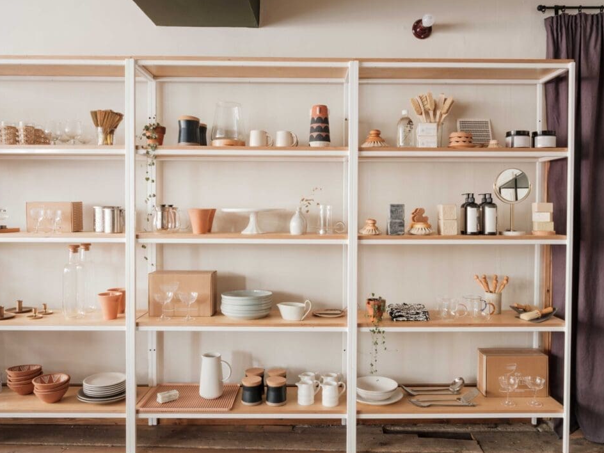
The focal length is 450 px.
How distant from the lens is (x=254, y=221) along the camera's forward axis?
8.01 feet

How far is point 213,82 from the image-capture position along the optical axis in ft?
8.73

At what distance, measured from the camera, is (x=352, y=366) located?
236cm

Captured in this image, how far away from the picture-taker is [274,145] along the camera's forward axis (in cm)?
257

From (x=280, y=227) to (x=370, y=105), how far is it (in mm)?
897

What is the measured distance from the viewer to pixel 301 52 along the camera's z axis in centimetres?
266

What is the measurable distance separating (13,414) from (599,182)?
3.37 m

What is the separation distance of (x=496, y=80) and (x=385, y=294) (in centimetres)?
142

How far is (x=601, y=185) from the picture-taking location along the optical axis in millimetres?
2494

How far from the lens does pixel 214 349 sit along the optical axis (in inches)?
108

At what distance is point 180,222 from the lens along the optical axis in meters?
2.63

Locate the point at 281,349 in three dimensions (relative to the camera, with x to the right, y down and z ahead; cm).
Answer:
(-12, 74, 274)

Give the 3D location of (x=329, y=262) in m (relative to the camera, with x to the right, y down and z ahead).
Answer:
(0.16, 0.22, 2.71)

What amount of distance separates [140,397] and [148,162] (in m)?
1.34

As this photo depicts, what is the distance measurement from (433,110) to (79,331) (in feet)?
8.07

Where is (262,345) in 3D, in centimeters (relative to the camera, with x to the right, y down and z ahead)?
(-24, 72, 274)

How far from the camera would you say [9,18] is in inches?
105

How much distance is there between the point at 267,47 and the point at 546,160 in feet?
5.79
